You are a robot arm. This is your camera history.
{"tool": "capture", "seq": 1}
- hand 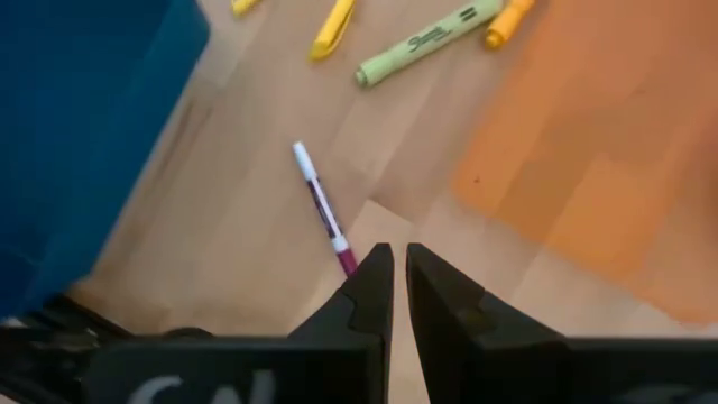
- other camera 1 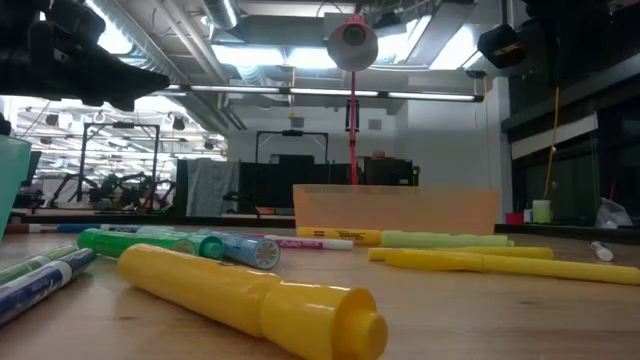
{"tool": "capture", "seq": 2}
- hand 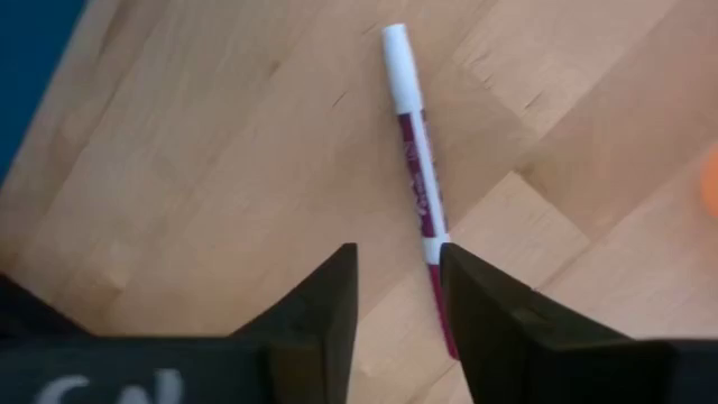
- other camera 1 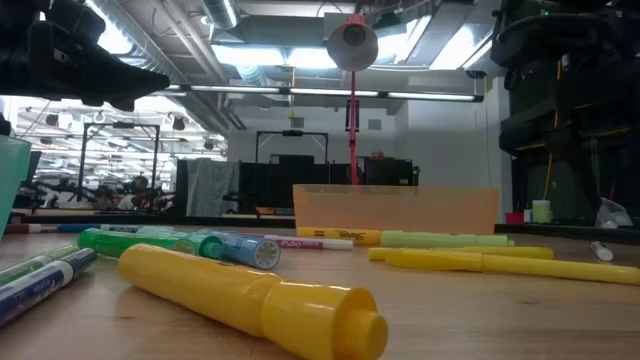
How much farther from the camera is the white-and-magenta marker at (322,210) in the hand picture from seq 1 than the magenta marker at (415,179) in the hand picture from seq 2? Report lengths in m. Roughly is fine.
0.14m.
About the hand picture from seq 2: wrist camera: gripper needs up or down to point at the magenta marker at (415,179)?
Up.
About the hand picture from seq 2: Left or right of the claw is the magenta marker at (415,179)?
Right.
